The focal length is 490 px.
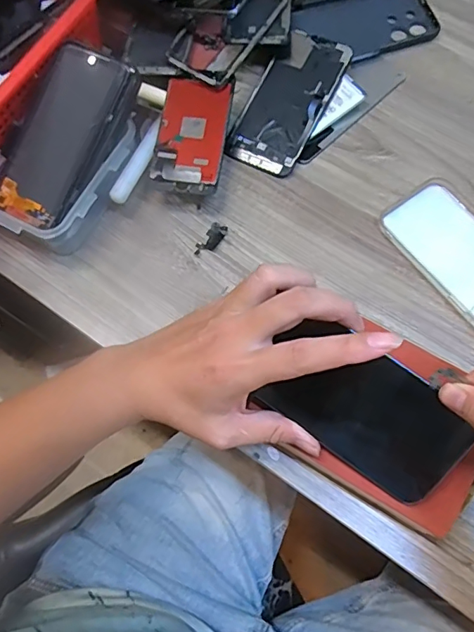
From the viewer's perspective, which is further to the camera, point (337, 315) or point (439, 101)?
point (439, 101)

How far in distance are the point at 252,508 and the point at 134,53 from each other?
48.1cm

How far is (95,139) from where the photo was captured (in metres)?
0.409

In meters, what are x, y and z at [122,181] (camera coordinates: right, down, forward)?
(-0.102, -0.120, 0.438)

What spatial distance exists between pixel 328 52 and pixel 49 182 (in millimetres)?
302

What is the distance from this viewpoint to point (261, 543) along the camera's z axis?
1.719 feet

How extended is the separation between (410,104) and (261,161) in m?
0.166

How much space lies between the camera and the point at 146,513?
49.8cm

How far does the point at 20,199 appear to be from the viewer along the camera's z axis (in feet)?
1.373

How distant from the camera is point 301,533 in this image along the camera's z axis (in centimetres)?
101.1

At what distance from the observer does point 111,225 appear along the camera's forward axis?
462 millimetres

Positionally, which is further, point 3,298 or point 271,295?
point 3,298

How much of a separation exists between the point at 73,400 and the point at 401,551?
0.263 metres

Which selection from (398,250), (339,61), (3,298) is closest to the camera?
(398,250)

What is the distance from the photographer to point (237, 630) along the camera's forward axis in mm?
471

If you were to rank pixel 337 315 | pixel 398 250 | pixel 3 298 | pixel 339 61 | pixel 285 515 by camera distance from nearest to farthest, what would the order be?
pixel 337 315
pixel 398 250
pixel 339 61
pixel 285 515
pixel 3 298

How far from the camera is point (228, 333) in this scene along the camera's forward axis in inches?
12.42

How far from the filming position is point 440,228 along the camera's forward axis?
0.444m

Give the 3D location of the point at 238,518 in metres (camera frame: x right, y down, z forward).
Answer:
(0.002, 0.211, 0.512)

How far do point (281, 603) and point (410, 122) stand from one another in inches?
22.17

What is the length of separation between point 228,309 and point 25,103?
277 mm

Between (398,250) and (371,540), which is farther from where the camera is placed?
(398,250)

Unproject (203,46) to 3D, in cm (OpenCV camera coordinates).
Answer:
(-3.3, -26.4, 48.0)
